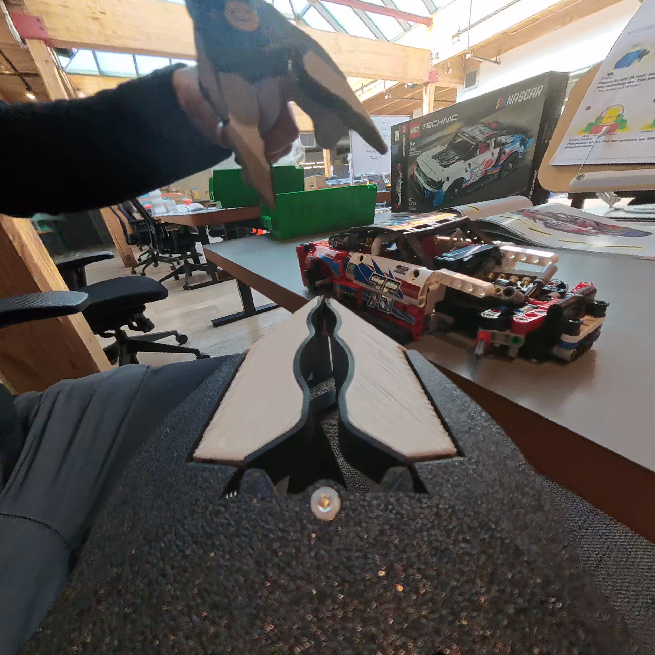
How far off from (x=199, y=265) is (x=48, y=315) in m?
3.123

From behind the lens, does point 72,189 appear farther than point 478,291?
Yes

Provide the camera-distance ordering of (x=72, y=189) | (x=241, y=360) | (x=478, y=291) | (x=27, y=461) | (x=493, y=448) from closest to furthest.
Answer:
(x=493, y=448) → (x=241, y=360) → (x=478, y=291) → (x=27, y=461) → (x=72, y=189)

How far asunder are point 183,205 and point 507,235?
460.5 cm

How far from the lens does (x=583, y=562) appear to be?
0.603 metres

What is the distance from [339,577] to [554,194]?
0.953m

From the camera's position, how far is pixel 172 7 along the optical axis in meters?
3.948

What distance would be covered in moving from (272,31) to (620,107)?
2.017ft

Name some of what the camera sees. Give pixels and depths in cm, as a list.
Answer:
- sheet [602, 88]: 48.9 cm
- office chair [117, 301]: 113.3 cm
- green bin [319, 212]: 68.8 cm
- car [443, 294]: 19.1 cm

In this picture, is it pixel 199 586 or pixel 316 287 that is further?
pixel 316 287

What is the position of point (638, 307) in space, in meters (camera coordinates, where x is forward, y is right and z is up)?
(0.208, 0.236, 0.015)

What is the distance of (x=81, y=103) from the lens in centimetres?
27.8

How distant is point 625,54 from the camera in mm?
475

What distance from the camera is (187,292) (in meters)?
2.813

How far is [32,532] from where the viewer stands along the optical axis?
220 mm

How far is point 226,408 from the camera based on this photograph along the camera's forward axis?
0.246 ft

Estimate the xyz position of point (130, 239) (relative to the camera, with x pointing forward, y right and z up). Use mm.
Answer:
(3641, -2615, 1159)

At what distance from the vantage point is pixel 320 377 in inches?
41.19
